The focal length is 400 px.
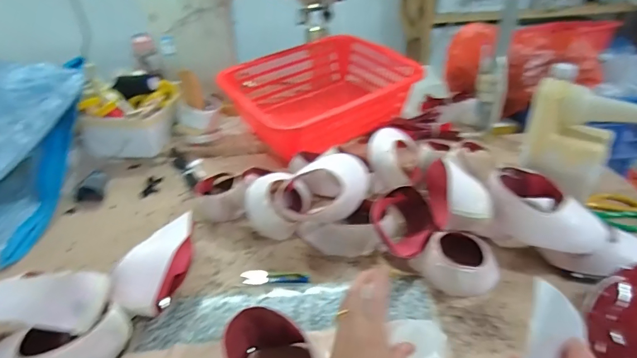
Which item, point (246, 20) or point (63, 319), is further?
point (246, 20)

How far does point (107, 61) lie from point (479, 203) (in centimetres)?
95.3

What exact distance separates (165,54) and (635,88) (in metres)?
1.139

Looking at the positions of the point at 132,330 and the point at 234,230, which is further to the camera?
the point at 234,230

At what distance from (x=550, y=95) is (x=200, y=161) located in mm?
699

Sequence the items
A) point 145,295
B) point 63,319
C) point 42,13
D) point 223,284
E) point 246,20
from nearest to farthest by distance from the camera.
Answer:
point 63,319, point 145,295, point 223,284, point 42,13, point 246,20

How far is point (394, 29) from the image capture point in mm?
2225

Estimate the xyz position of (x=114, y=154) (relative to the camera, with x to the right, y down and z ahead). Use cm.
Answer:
(-44.8, -5.5, 87.5)

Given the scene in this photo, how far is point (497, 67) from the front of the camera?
2.765ft

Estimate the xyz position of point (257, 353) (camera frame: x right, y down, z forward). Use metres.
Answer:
(-0.073, 0.210, 0.479)

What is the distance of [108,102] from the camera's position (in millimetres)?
862

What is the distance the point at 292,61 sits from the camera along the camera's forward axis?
3.520 feet

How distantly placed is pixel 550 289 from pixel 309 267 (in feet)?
1.141

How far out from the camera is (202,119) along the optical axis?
92.3 centimetres

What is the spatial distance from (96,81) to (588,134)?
3.610 feet

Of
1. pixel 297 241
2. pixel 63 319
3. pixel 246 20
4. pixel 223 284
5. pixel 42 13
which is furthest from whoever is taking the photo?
pixel 246 20

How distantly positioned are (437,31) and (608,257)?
178.0 centimetres

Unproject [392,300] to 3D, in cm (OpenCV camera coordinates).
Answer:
(10.2, 16.7, 54.6)

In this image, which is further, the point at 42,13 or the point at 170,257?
the point at 42,13

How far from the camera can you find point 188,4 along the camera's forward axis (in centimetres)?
96.9

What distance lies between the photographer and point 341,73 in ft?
3.656

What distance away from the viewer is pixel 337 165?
2.213ft

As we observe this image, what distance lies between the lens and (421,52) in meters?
2.007
